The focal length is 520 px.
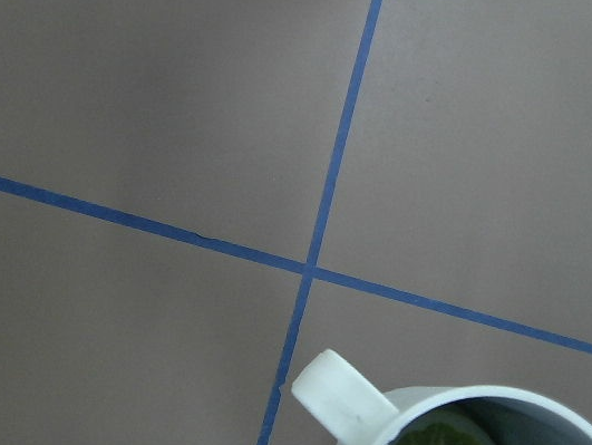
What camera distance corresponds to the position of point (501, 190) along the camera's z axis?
1.672 ft

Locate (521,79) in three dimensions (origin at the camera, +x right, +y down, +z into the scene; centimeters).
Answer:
(22.8, -14.5, 52.3)

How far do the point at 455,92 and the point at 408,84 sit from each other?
50 millimetres

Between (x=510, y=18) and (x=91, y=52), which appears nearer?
(x=91, y=52)

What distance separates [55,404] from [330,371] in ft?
0.96

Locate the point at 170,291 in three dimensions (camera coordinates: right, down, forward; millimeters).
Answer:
(-102, 56, 421)

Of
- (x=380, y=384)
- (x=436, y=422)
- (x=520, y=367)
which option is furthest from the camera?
(x=520, y=367)

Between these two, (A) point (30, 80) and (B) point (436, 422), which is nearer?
(B) point (436, 422)

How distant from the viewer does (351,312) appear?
0.46m

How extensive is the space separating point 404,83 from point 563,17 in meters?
0.21

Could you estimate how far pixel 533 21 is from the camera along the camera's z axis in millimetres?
531

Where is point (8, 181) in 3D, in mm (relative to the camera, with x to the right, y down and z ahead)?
(-216, -31, 396)

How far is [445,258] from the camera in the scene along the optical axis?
0.49m

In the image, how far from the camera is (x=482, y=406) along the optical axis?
22.7 centimetres

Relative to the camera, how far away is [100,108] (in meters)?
0.42

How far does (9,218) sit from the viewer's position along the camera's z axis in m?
0.40

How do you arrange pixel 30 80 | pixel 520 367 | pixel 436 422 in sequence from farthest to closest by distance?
pixel 520 367
pixel 30 80
pixel 436 422

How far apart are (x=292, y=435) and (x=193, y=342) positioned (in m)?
0.12

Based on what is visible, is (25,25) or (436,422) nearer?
(436,422)

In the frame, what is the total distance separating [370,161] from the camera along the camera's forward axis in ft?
1.56

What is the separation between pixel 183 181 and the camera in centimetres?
42.9

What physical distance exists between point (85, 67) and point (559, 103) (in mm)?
454

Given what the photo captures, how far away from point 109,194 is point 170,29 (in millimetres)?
145
